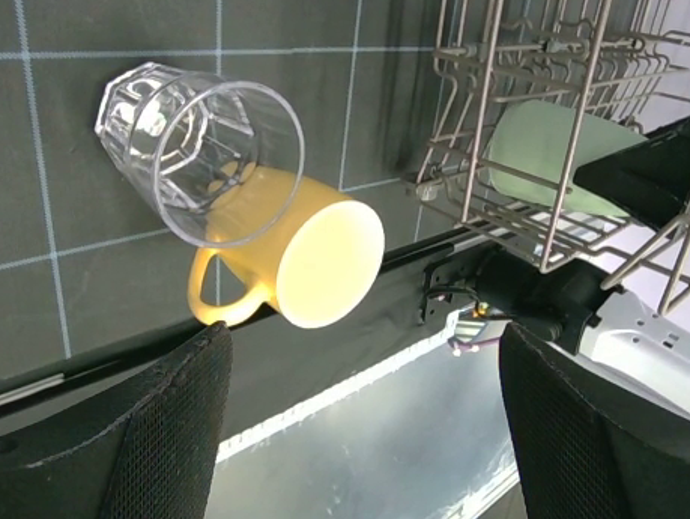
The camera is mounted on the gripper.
pixel 597,456 distance from viewpoint (mm)	83
pixel 556,166 depth (mm)	415
farther one between pixel 274,474 and pixel 511,346	pixel 274,474
proximity winner pixel 558,483 vs pixel 546,267	pixel 558,483
pixel 348,97 observed depth (mm)	435
